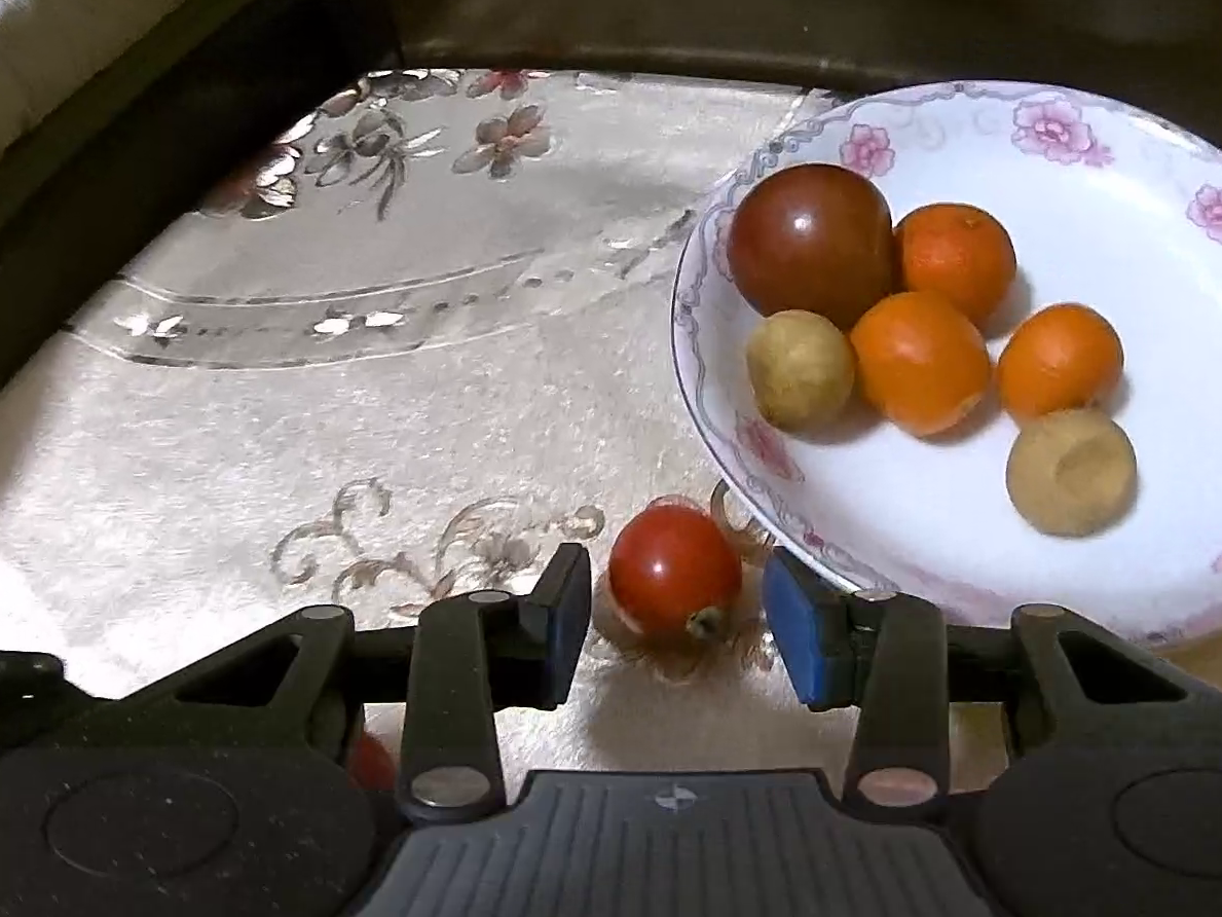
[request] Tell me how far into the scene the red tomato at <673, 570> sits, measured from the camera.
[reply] 15.0 centimeters
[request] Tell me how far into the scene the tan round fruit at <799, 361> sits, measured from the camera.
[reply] 15.9 centimeters
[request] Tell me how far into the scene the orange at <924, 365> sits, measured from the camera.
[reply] 16.0 centimeters
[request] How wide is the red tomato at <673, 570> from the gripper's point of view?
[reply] 2.7 centimeters
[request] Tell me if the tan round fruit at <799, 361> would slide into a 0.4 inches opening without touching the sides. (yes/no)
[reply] No
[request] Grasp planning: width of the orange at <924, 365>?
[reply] 3.2 centimeters
